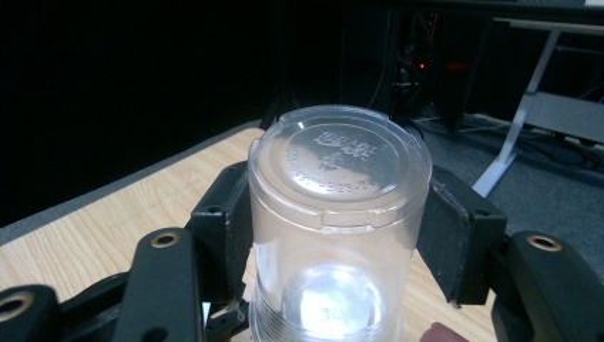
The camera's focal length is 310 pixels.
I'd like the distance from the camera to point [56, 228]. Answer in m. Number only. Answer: 0.441
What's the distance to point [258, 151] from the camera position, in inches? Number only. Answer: 3.5
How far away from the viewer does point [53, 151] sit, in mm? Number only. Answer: 866
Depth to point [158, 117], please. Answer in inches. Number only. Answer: 43.2
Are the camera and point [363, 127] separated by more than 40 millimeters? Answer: Yep.
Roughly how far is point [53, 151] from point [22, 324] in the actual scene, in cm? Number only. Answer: 104.9
